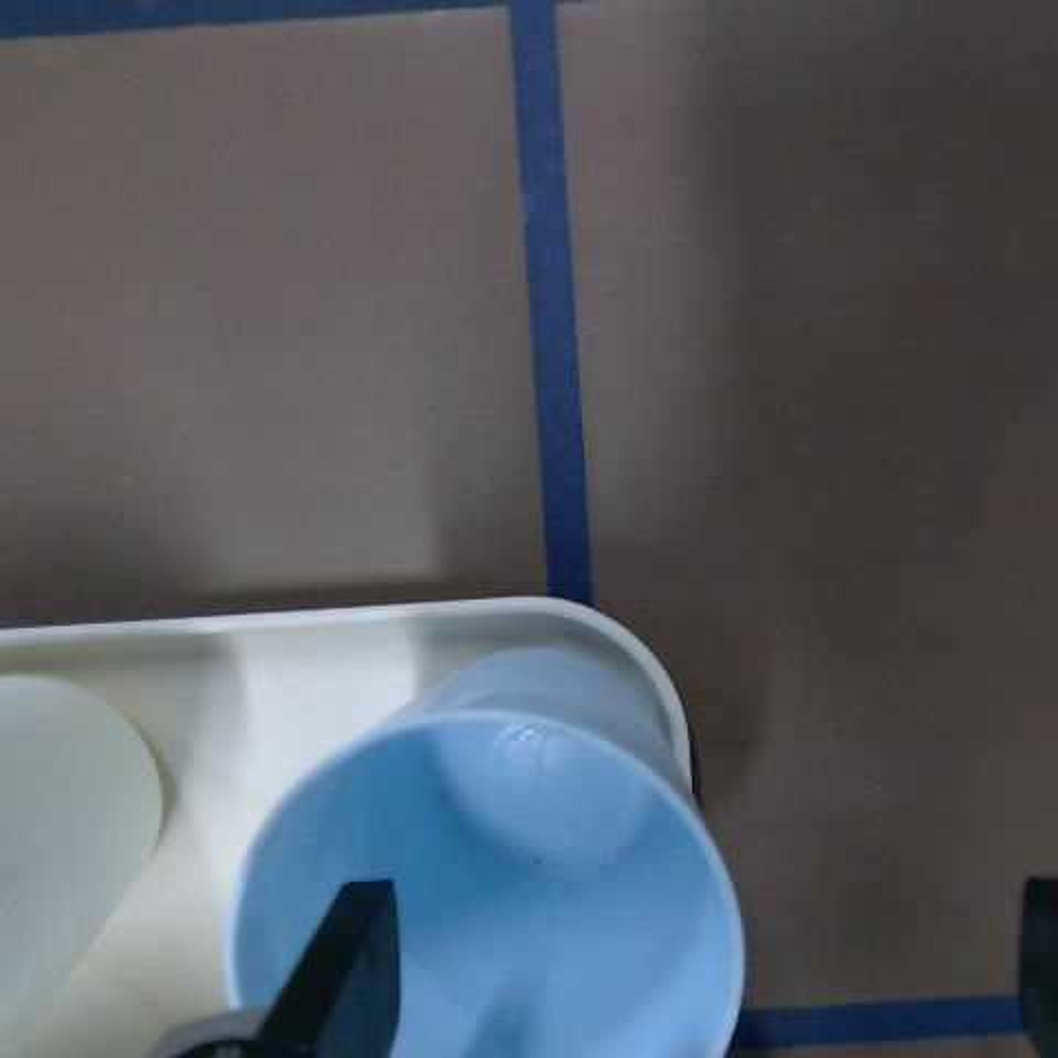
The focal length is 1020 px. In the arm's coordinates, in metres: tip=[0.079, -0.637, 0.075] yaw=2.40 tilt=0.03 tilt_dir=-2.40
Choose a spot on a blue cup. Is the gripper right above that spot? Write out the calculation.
Blue cup: pixel (519, 799)
Spot straight below the gripper: (718, 891)
Offset right in the picture ≈ -0.041 m
Offset up in the picture ≈ -0.009 m, ignoring height (the point only appears above the landing spot because of the viewpoint)
Picture right, in the arm's axes = (cos(yaw), sin(yaw)) = (cos(2.40), sin(2.40)) = (-0.737, 0.675)
Picture up, in the arm's axes = (-sin(yaw), cos(yaw)) = (-0.675, -0.737)
Move = offset right × picture right + offset up × picture up = -0.041 × (-0.737, 0.675) + (-0.009) × (-0.675, -0.737) = (0.036, -0.021) m
Target = tip + move = (0.079, -0.637) + (0.036, -0.021) = (0.115, -0.658) m
Distance to move = √(0.036² + (-0.021)²) = 0.042 m
Lined up (within 0.02 m)? 0.042 ≥ 0.02, so no
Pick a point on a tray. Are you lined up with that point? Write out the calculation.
Tray: pixel (241, 699)
Spot straight below the gripper: (718, 891)
Offset right in the picture ≈ -0.103 m
Offset up in the picture ≈ 0.016 m
Picture right, in the arm's axes = (cos(yaw), sin(yaw)) = (cos(2.40), sin(2.40)) = (-0.737, 0.675)
Picture up, in the arm's axes = (-sin(yaw), cos(yaw)) = (-0.675, -0.737)
Move = offset right × picture right + offset up × picture up = -0.103 × (-0.737, 0.675) + 0.016 × (-0.675, -0.737) = (0.065, -0.081) m
Target = tip + move = (0.079, -0.637) + (0.065, -0.081) = (0.144, -0.718) m
Distance to move = √(0.065² + (-0.081)²) = 0.104 m
Lined up (within 0.02 m)? 0.104 ≥ 0.02, so no
